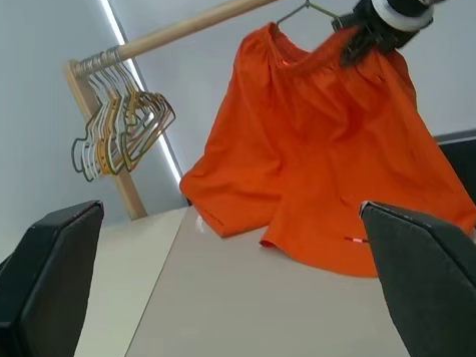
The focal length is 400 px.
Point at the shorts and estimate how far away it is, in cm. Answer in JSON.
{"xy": [315, 153], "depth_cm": 62.0}
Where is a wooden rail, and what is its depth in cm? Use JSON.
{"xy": [205, 18], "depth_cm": 68.0}
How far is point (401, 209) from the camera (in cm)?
9.3
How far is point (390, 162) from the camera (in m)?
0.503
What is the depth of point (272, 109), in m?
0.643
